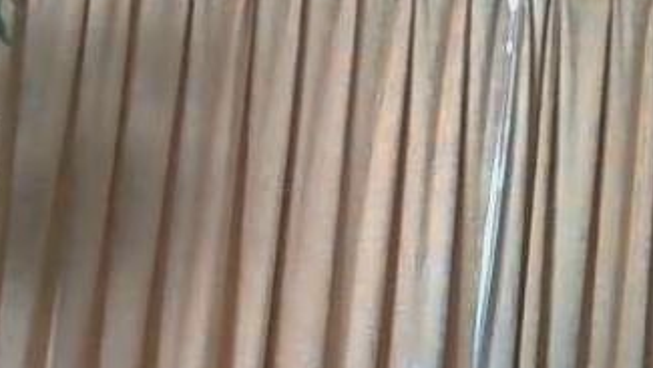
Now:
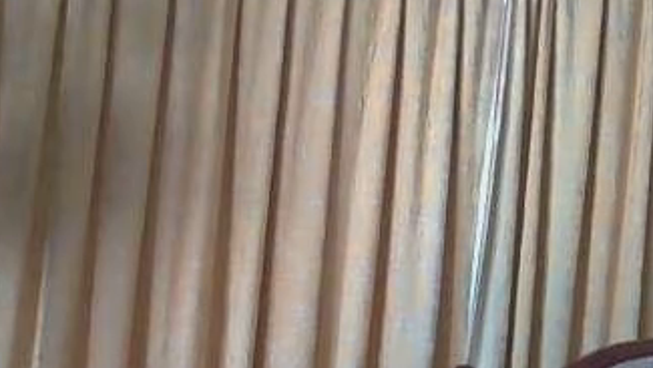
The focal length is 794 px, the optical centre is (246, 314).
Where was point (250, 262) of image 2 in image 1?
[258, 302]
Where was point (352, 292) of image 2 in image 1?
[358, 333]
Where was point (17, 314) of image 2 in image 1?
[28, 350]
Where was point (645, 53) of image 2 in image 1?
[647, 103]
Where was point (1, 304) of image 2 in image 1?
[12, 340]
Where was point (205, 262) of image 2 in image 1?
[214, 302]
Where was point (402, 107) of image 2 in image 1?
[409, 153]
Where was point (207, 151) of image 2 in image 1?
[218, 194]
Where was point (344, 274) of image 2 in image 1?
[351, 315]
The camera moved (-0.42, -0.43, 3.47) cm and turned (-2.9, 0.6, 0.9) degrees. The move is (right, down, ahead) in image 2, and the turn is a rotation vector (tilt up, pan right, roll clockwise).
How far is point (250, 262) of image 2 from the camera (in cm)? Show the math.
Same point in image 1: (258, 302)
Lens distortion: small
Corrected for the turn = (258, 302) rotated by (2.9, -0.6, -0.9) degrees = (249, 262)
Parallax in x = 249 - 250 = -1 px, too small to triangulate
Depth by eye: about 239.3 cm
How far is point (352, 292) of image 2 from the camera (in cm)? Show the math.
Same point in image 1: (358, 333)
Lens distortion: small
Corrected for the turn = (358, 333) rotated by (2.9, -0.6, -0.9) degrees = (350, 291)
Parallax in x = 350 - 352 = -2 px, too small to triangulate
Depth by eye: about 238.9 cm
